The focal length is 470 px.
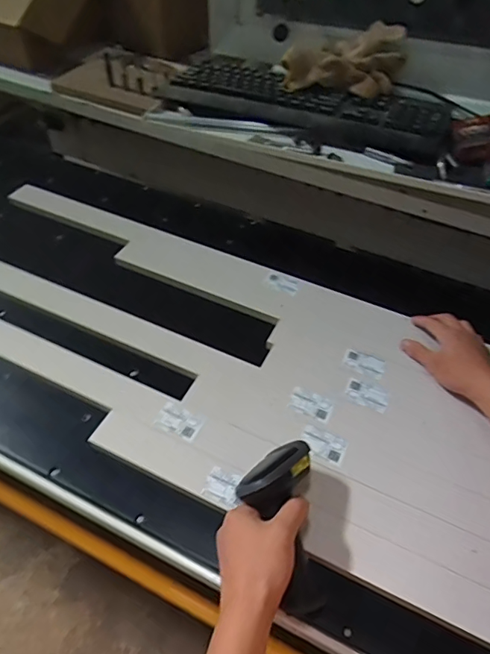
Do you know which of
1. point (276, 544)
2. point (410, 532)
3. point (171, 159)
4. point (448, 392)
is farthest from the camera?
point (171, 159)

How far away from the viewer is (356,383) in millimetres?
655

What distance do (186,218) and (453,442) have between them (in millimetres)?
632

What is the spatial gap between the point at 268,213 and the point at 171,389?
0.716 meters

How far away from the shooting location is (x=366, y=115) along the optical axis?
705 millimetres

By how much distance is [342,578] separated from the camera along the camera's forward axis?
50.7 cm

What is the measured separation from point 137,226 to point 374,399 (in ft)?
1.702

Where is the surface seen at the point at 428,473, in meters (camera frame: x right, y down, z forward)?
(0.223, 0.179, 0.571)

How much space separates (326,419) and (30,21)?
40.07 inches

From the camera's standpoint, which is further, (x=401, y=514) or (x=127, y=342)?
(x=127, y=342)

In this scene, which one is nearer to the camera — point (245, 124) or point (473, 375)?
point (473, 375)

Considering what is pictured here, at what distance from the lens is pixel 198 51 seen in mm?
1057

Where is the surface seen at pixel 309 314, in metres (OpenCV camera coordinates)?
(0.101, -0.020, 0.745)

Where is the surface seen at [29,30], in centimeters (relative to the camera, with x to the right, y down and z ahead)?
(-44.9, -61.7, 97.6)

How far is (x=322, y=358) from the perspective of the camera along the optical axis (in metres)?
0.687

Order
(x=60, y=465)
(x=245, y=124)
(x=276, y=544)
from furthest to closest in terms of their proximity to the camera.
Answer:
(x=245, y=124), (x=60, y=465), (x=276, y=544)

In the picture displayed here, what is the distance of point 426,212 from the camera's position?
2.488 ft

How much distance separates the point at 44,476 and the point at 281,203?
31.93 inches

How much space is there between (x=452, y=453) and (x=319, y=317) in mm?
271

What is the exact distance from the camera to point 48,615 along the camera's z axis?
129.9 centimetres

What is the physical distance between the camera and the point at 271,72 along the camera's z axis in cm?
80.5

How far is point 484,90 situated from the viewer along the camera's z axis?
2.546 ft

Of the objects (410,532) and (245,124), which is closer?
(410,532)
